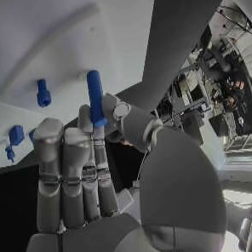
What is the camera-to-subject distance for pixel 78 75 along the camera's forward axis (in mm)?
124

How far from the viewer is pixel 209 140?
2.89 m

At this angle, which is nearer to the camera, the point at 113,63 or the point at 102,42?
the point at 102,42

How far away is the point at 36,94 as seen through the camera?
10.2cm

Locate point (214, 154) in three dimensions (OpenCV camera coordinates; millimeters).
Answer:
(2727, 599, 2871)

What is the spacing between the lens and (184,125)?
4.170ft

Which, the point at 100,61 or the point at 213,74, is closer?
the point at 100,61

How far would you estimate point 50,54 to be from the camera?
0.253ft

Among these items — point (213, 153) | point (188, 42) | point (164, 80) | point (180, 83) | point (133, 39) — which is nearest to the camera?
point (133, 39)

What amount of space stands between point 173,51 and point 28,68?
0.684ft

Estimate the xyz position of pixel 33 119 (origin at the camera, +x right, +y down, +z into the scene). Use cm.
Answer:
(-13.8, -1.3, 13.8)

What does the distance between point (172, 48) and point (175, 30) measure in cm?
4.2

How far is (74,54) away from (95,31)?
0.03 meters

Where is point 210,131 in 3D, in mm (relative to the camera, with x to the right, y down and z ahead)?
(2507, 45, 2863)

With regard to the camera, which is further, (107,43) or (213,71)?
(213,71)

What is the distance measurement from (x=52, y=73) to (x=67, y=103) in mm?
72

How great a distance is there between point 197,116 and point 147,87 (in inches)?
49.33

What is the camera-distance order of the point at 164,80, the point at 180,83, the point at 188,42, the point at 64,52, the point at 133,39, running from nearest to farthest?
the point at 64,52
the point at 133,39
the point at 188,42
the point at 164,80
the point at 180,83

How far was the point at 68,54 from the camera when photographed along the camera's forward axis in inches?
3.55

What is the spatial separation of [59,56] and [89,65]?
0.128ft

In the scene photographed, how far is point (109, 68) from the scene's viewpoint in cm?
14.7

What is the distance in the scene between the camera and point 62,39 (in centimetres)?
7.4

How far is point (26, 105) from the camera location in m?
0.10
